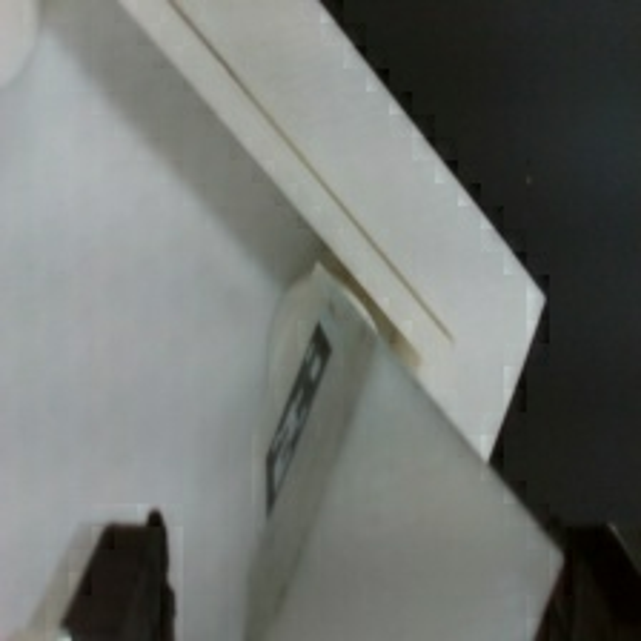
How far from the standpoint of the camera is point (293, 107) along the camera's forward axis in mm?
116

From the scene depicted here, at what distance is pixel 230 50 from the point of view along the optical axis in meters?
0.113

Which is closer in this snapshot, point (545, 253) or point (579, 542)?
point (579, 542)

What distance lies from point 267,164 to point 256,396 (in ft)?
0.160

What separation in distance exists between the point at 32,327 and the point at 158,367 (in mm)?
37

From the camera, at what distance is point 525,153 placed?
15.4 centimetres

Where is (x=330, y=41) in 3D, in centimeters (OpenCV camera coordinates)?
(0.1, -3.9, 11.6)

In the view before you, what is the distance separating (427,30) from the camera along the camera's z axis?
147 mm

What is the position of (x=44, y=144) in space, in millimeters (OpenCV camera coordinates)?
(-83, -28, 133)

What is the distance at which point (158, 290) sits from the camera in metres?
0.141

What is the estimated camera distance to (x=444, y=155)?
5.95 inches

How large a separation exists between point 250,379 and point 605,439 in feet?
0.428

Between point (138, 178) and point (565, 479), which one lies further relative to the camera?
point (565, 479)

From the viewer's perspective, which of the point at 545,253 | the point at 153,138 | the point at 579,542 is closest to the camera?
the point at 579,542

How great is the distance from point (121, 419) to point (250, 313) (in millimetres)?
44

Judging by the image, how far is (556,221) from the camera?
0.158 m

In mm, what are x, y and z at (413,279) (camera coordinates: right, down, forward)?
(24, -6, 124)

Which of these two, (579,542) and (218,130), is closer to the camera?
(579,542)

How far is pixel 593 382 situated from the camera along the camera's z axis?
0.165 m

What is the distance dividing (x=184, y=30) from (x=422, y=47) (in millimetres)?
76

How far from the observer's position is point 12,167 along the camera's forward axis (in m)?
0.133

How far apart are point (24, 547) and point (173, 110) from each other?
0.297 feet

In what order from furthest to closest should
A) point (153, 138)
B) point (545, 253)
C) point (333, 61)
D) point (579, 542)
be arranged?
1. point (545, 253)
2. point (153, 138)
3. point (333, 61)
4. point (579, 542)
